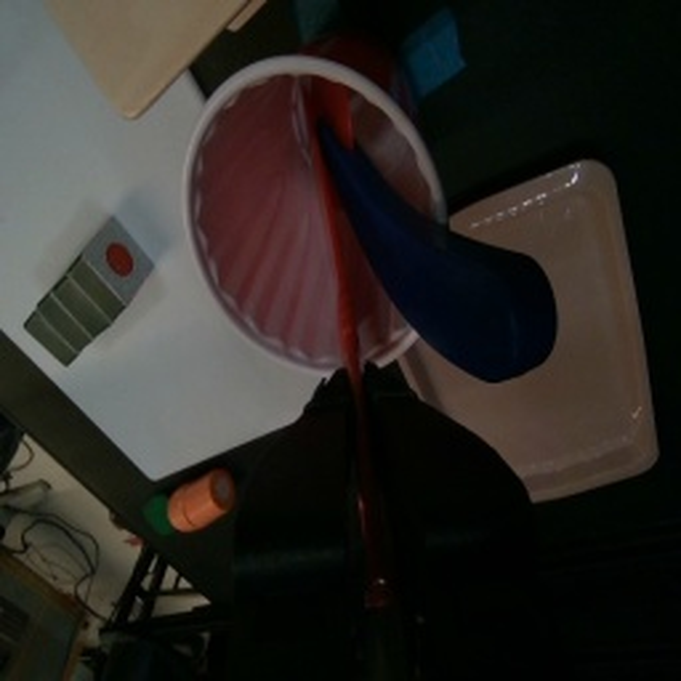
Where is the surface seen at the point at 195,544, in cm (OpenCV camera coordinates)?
(-19.1, 19.6, 53.5)

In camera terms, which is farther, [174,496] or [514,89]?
[174,496]

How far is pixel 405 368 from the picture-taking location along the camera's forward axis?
1.085ft

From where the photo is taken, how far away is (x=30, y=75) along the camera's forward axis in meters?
0.25

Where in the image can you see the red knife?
(344, 283)

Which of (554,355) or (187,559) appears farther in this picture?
(187,559)

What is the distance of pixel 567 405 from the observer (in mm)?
330

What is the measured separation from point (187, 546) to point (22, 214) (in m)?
0.36

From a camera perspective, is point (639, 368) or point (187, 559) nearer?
point (639, 368)

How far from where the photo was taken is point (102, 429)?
430mm

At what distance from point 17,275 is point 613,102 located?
0.43 m

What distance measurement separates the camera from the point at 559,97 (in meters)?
0.22

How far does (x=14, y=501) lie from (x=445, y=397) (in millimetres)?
2417

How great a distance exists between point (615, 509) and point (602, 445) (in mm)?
79

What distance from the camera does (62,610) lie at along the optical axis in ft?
7.61

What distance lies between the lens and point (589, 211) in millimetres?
248

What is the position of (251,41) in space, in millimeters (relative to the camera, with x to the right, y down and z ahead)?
(-50, -124, 227)

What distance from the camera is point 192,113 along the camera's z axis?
0.813 ft
